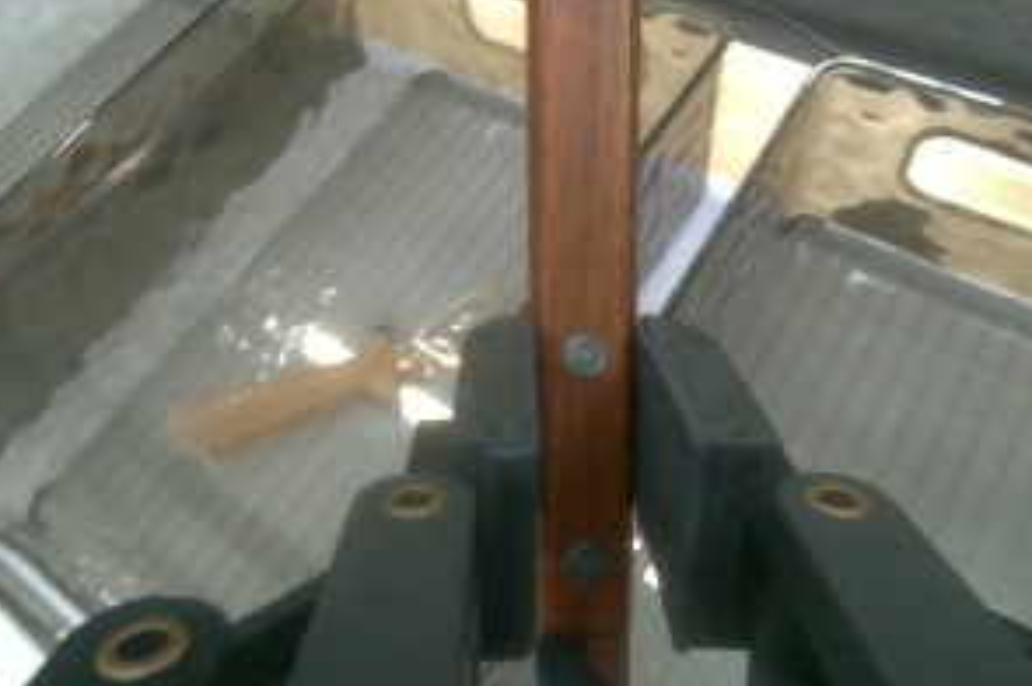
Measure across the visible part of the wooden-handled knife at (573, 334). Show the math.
Physical size ≈ 1.1 cm
Opposite edges: (536, 334), (634, 334)
Size in pixels = 634 - 536 = 98 px
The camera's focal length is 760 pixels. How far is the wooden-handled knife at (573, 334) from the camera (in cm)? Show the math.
Distance = focal length · physical size / size in pixels = 760 · 1.1 / 98 = 8.5 cm
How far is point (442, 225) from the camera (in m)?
0.321
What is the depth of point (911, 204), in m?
0.268
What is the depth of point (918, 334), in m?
0.270
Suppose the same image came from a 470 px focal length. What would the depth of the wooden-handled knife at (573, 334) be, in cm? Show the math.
Distance = focal length · physical size / size in pixels = 470 · 1.1 / 98 = 5.3 cm
